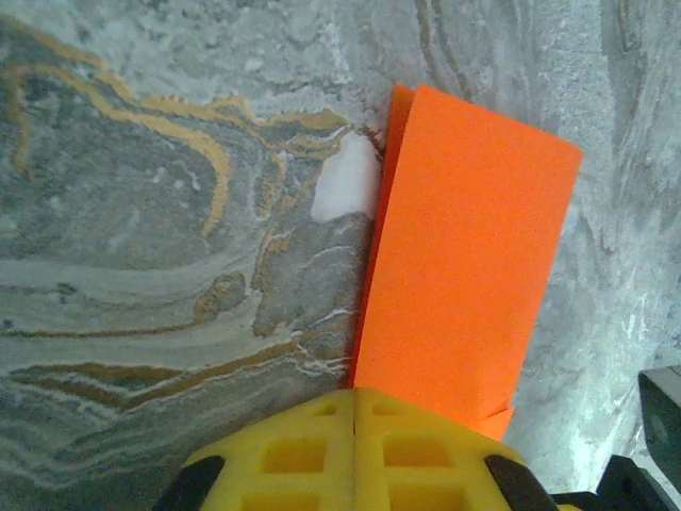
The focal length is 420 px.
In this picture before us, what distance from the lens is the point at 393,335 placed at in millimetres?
93

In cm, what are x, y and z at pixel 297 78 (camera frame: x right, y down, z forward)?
(-0.8, -3.0, 6.9)

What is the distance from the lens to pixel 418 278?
0.093 meters

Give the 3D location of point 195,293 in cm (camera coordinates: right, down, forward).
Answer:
(-2.4, 0.6, 6.5)

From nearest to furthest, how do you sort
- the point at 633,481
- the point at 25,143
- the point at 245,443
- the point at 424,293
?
the point at 25,143, the point at 245,443, the point at 424,293, the point at 633,481

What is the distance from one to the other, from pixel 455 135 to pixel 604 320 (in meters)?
0.243

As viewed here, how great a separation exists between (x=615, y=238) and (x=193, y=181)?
257 mm

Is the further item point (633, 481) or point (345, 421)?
point (633, 481)

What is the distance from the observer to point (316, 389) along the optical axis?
9.0 cm

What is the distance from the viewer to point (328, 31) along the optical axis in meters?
0.071

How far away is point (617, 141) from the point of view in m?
0.202

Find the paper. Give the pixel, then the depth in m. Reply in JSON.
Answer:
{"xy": [457, 256], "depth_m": 0.101}

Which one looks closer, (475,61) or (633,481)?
(475,61)

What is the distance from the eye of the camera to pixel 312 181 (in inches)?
3.01

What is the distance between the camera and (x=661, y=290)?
1.387 ft

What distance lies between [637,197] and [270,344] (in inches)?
10.69

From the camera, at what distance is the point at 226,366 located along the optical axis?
72mm

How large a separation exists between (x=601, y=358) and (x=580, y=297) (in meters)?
0.109
